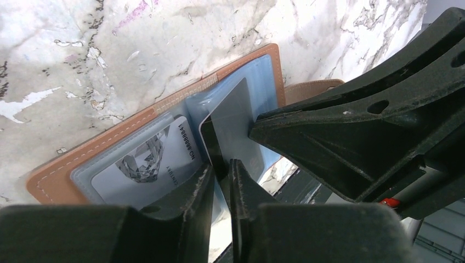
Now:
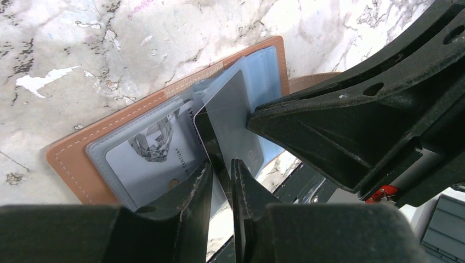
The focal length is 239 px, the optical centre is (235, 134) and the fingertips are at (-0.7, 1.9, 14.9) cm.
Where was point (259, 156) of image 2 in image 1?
[260, 164]
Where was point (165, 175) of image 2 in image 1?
[156, 194]
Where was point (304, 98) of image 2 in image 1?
[306, 109]
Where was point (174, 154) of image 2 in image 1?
[165, 173]
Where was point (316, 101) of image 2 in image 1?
[320, 114]
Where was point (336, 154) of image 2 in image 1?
[339, 166]
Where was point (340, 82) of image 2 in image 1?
[344, 94]
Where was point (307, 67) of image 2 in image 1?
[303, 73]
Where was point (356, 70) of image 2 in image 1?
[360, 82]
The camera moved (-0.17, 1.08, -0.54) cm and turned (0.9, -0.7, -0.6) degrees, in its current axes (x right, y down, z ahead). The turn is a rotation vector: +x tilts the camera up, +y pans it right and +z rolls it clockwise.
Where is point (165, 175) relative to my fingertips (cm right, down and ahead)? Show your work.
In image 1: (156, 194)
Lens distortion: small
Corrected for the turn = (156, 194) rotated by (-0.9, 0.7, 0.6) degrees = (158, 197)
Disparity in y = 197 − 175 = 22 px
Pixels from centre = 197 − 134 = 63 px
Depth = (focal length × move down − pixels from centre × move ahead) / disparity = (239 × 1.08 − 63 × (-0.54)) / 22 = (258.12 − (-34.02)) / 22 = 292.14 / 22 = 13.3 cm
Right of the camera = (x − centre x) × depth / focal length = (165 − 235) × 13.3 / 239 = -3.9 cm
Down from the camera = (y − centre y) × depth / focal length = (175 − 134) × 13.3 / 239 = 2.3 cm
Offset = (right, down, depth) − fingertips = (-3.9, 2.3, 13.3) − (-0.7, 1.9, 14.9) = (-3.2, 0.4, -1.6) cm
Between the fingers? maybe
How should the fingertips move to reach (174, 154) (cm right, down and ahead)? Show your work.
In image 1: (165, 173)
Lens distortion: small
Corrected for the turn = (165, 173) rotated by (-0.9, 0.7, 0.6) degrees = (168, 176)
Disparity in y = 176 − 154 = 22 px
Pixels from centre = 176 − 134 = 42 px
Depth = (focal length × move down − pixels from centre × move ahead) / disparity = (239 × 1.08 − 42 × (-0.54)) / 22 = (258.12 − (-22.68)) / 22 = 280.8 / 22 = 12.8 cm
Right of the camera = (x − centre x) × depth / focal length = (174 − 235) × 12.8 / 239 = -3.3 cm
Down from the camera = (y − centre y) × depth / focal length = (154 − 134) × 12.8 / 239 = 1.1 cm
Offset = (right, down, depth) − fingertips = (-3.3, 1.1, 12.8) − (-0.7, 1.9, 14.9) = (-2.6, -0.8, -2.1) cm
Between the fingers? no
